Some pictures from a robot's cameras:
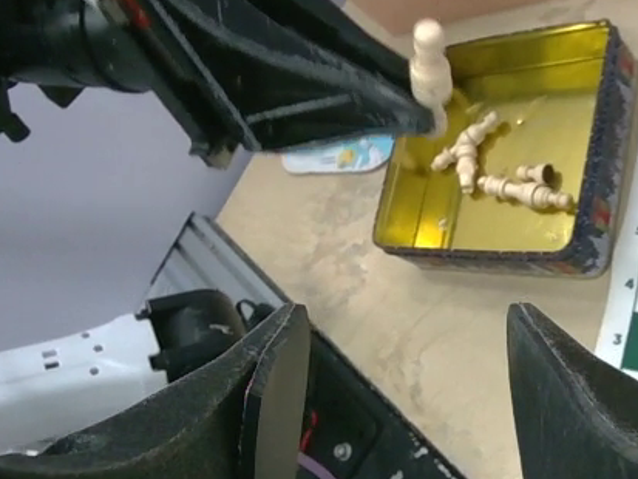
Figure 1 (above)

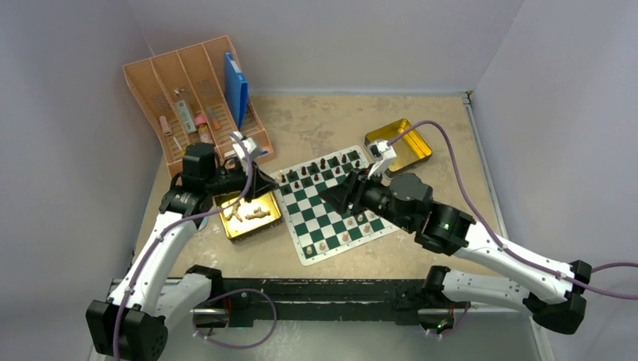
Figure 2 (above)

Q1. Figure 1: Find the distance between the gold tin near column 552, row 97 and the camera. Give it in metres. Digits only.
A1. 0.495

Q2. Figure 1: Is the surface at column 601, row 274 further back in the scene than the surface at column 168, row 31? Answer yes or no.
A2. Yes.

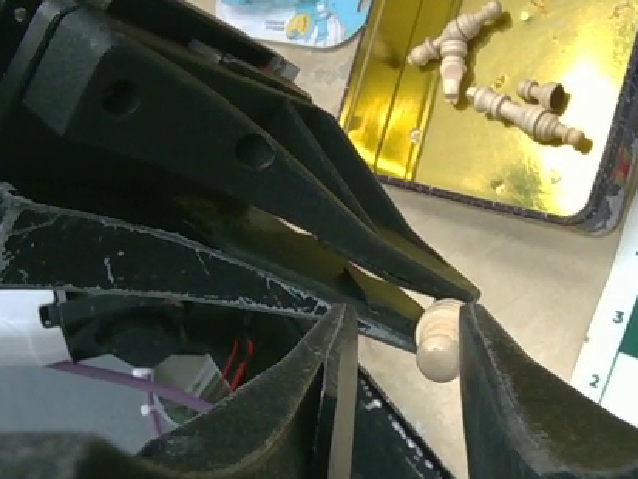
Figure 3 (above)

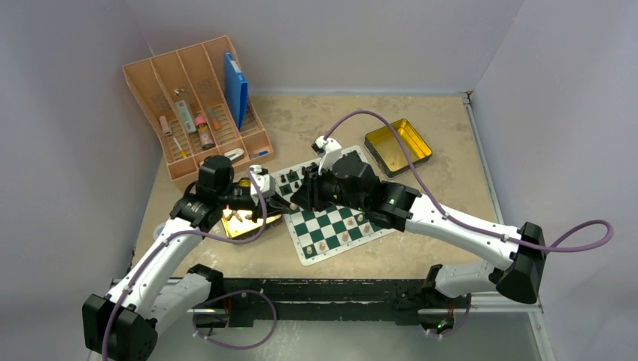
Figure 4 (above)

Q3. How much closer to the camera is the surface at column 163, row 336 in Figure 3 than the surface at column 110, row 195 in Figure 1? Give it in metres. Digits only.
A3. 0.335

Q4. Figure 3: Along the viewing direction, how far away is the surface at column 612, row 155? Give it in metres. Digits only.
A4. 0.314

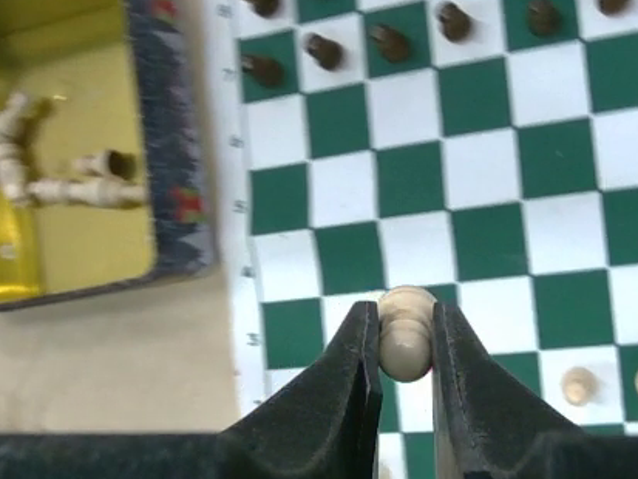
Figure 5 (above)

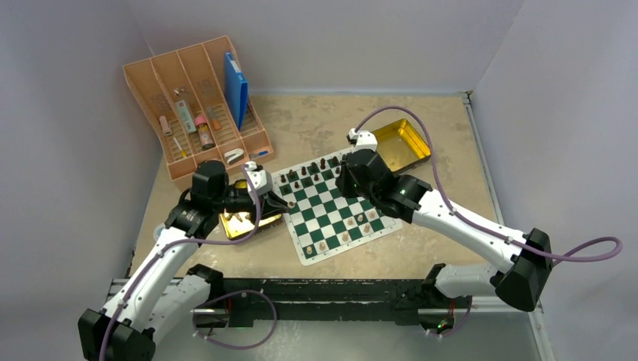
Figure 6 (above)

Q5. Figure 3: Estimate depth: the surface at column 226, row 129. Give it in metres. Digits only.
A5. 0.152

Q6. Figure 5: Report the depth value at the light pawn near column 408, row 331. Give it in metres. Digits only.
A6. 0.129

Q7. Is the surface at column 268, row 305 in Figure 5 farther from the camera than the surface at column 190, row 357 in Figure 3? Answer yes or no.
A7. No.

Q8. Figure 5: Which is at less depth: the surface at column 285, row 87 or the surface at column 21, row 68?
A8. surface at column 285, row 87

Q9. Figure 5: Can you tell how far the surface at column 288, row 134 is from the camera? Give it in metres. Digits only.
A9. 0.370

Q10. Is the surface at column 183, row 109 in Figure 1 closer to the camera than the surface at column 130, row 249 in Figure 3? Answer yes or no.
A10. No.

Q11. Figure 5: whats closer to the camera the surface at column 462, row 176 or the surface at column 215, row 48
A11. surface at column 462, row 176

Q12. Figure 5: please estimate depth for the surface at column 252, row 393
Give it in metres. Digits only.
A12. 0.376

